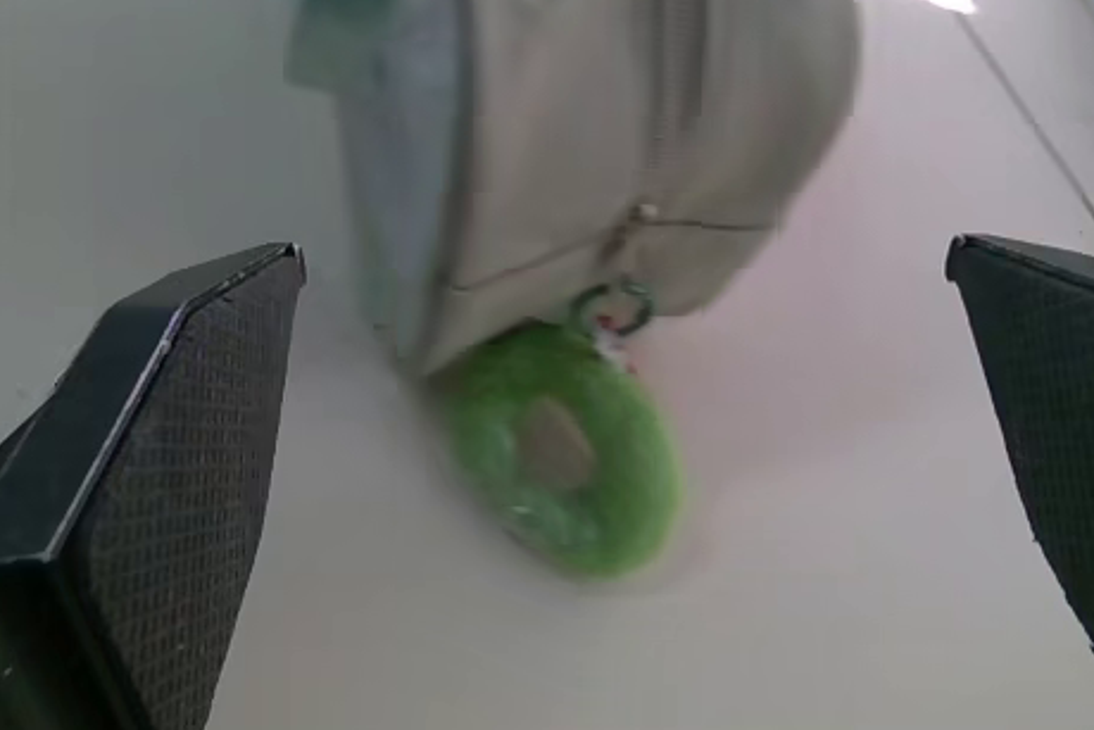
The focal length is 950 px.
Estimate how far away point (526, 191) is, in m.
0.190
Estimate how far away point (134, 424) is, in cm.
6.3
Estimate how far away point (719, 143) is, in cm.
20.0
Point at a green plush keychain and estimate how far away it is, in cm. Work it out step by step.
Location: (519, 450)
Endpoints: (500, 516), (635, 381)
Span in pixels = √((635 − 500)² + (516 − 381)²) = 191 px
Real span ≈ 5.1 cm
Depth = focal length × real span ÷ span in pixels = 950 × 5.1 ÷ 191 = 25.4 cm
